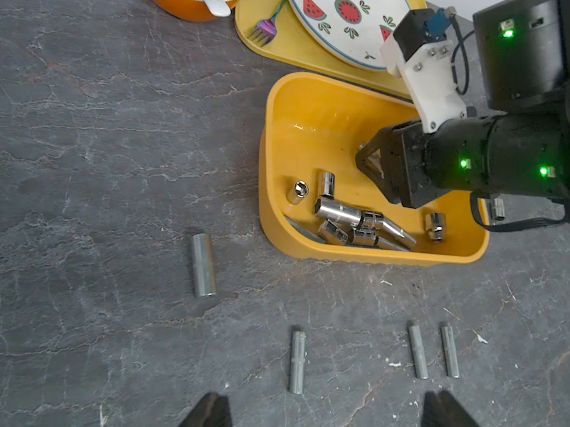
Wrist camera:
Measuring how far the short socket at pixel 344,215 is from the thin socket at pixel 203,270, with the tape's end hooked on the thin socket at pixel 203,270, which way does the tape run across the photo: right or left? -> Right.
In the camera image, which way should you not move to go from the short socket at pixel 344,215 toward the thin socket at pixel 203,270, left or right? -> Right.
